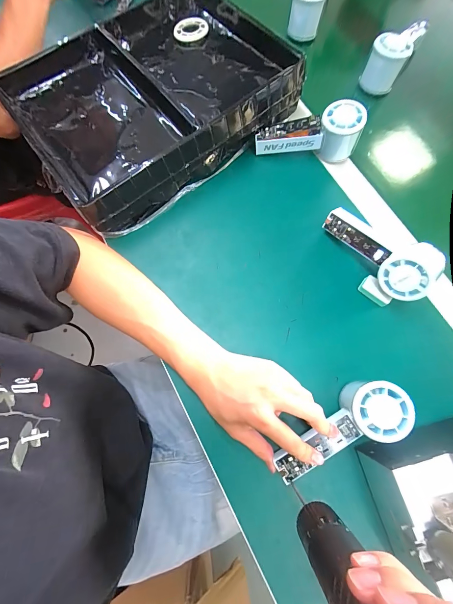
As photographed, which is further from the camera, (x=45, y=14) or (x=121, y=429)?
(x=45, y=14)

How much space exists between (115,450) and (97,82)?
1.806 feet

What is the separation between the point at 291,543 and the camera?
289 mm

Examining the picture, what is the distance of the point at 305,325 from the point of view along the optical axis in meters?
0.362

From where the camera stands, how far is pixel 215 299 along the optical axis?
1.227 feet

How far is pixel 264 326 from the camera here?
1.187 ft

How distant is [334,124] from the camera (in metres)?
0.382

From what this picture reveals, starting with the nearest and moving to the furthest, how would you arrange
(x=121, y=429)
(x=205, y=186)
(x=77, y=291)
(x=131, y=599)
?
(x=77, y=291), (x=121, y=429), (x=205, y=186), (x=131, y=599)

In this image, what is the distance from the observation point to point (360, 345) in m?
0.353

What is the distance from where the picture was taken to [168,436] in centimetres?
47.9

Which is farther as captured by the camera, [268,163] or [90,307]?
[268,163]

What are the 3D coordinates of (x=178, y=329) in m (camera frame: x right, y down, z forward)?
(-0.057, 0.033, 0.323)

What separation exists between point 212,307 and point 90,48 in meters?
0.448

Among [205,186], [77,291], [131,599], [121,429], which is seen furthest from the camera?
[131,599]

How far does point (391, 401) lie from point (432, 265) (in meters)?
0.178

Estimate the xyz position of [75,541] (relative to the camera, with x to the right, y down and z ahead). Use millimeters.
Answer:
(-142, 226, 256)

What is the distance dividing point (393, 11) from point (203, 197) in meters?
1.444

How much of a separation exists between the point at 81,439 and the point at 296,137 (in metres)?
0.492

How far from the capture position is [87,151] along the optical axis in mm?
409

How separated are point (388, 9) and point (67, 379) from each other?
1728 millimetres

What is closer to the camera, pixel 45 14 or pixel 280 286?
pixel 280 286

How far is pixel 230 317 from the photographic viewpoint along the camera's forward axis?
0.366 meters

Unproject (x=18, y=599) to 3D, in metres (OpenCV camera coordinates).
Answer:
(-0.150, 0.215, 0.197)
